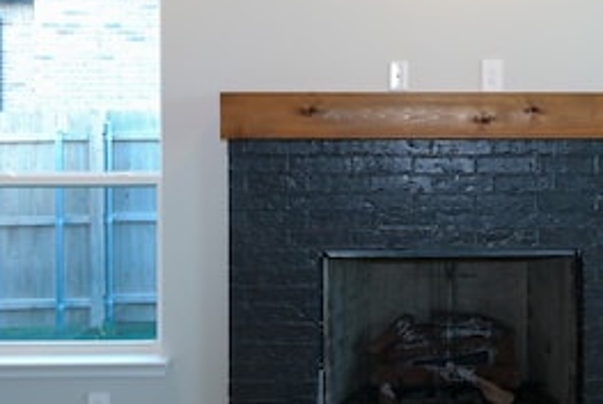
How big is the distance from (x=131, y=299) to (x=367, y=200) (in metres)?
0.98

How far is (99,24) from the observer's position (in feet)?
10.5

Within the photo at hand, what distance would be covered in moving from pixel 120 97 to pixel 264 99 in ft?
2.04

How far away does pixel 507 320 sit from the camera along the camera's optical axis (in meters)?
3.10

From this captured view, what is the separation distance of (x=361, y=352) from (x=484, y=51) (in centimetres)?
119

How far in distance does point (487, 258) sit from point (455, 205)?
0.28 meters

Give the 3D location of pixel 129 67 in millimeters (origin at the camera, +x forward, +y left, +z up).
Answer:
(3189, 609, 494)

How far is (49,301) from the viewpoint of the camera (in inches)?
131

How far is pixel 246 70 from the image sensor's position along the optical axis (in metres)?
2.99

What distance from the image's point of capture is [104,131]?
322 centimetres

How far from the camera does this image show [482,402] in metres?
3.04

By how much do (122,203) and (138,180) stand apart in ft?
0.39

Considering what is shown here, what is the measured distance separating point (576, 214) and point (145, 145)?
1563 mm

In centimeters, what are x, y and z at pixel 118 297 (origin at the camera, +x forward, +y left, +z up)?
(329, 65, -34)

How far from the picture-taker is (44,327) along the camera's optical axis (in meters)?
3.33

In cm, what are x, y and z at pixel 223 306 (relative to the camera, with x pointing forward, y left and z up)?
(310, 26, -36)

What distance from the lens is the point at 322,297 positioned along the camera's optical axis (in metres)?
2.97

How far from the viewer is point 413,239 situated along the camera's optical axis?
9.44ft
